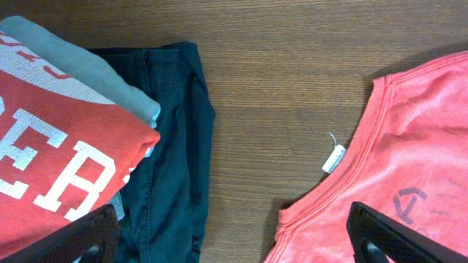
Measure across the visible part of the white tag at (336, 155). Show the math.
Real span ~ 3.3 cm
Edge pixels: (325, 172), (343, 146)
Apparent span = sqrt((343 - 325)**2 + (172 - 146)**2) = 32 px
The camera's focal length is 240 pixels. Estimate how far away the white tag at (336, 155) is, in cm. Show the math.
Distance from the camera = focal length * real span / apparent span = 240 * 3.3 / 32 = 24.8 cm
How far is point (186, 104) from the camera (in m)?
0.253
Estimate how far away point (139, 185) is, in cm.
21.8
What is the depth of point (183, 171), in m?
0.233
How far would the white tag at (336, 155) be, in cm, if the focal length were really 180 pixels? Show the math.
Distance from the camera = focal length * real span / apparent span = 180 * 3.3 / 32 = 18.6 cm
